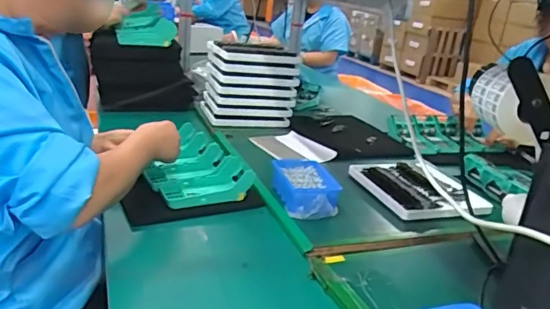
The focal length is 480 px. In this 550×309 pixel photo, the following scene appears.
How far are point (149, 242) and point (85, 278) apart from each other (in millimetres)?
117

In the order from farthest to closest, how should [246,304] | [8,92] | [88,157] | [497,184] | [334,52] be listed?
[334,52]
[497,184]
[246,304]
[88,157]
[8,92]

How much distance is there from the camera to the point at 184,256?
822 millimetres

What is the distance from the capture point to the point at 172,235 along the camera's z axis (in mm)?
812

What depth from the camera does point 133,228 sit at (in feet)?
2.609

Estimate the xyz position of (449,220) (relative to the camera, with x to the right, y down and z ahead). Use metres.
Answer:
(0.320, 0.121, 0.887)

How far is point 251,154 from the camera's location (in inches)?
48.41

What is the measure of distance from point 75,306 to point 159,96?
2.616 ft

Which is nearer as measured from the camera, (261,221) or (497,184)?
(261,221)

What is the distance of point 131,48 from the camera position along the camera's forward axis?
53.22 inches

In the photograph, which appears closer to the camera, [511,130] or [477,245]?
[511,130]

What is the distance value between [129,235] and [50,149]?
0.225m

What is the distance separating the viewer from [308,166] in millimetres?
965

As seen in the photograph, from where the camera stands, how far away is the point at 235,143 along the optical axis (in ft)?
4.133

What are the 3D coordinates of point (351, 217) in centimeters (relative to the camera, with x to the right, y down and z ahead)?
(14.2, 11.7, 89.3)

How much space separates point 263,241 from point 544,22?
3.205 feet

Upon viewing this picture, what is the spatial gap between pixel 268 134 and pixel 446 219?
565 millimetres

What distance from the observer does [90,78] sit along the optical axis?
1.497 m

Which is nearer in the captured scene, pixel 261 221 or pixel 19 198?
pixel 19 198

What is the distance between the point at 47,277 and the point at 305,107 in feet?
3.390

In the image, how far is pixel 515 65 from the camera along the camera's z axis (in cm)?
61.8

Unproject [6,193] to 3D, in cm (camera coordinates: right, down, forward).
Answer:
(-33.6, 4.9, 59.2)

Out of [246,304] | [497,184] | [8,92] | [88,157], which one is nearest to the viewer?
[8,92]
